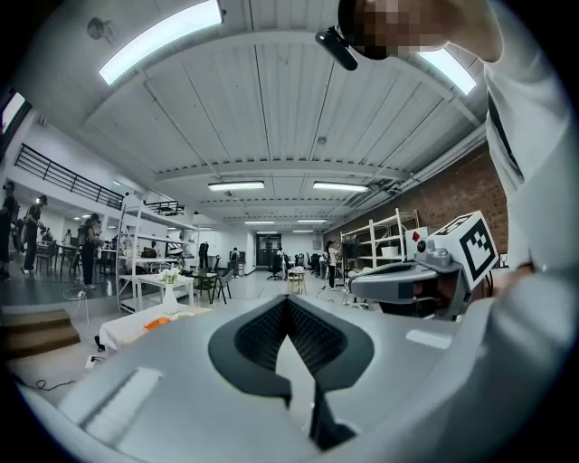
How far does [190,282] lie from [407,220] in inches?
185.11

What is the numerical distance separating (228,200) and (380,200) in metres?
4.786

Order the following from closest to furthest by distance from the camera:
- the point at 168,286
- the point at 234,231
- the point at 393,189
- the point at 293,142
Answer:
1. the point at 168,286
2. the point at 293,142
3. the point at 393,189
4. the point at 234,231

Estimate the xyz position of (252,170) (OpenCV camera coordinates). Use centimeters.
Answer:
(-60.9, -109.4, 244.2)

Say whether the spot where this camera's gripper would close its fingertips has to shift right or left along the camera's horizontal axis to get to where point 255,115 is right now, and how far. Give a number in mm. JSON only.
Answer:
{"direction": "left", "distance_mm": 398}

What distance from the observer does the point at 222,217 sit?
16.696 ft

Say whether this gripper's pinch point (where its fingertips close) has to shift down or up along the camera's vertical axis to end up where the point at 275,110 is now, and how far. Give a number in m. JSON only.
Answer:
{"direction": "up", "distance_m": 1.578}

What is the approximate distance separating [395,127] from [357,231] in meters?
3.036

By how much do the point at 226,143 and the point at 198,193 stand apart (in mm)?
2270

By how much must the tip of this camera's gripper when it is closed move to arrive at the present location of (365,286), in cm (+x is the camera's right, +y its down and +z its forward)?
(7.5, 0.7, 1.1)

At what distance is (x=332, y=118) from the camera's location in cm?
154.7

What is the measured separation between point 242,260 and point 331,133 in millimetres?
4840

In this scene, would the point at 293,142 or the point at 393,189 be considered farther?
the point at 393,189

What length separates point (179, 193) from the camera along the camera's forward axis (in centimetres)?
321.1

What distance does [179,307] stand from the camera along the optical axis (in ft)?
2.563

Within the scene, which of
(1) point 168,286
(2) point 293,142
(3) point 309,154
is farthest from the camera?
(3) point 309,154

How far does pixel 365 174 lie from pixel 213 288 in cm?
432.4

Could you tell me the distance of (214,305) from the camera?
273.6 cm

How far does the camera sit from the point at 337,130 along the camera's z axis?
175.3 cm

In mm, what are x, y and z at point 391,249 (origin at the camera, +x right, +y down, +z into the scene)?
(2484, 502, 2682)

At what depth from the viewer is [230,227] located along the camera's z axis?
5.258 metres

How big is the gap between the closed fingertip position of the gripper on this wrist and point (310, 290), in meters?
4.394

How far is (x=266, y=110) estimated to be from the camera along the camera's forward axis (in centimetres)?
143.5

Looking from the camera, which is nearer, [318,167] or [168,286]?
[168,286]

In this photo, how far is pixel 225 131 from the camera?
1697 mm

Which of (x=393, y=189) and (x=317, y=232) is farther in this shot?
(x=317, y=232)

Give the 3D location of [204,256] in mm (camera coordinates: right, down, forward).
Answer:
(-3125, 1126, 4818)
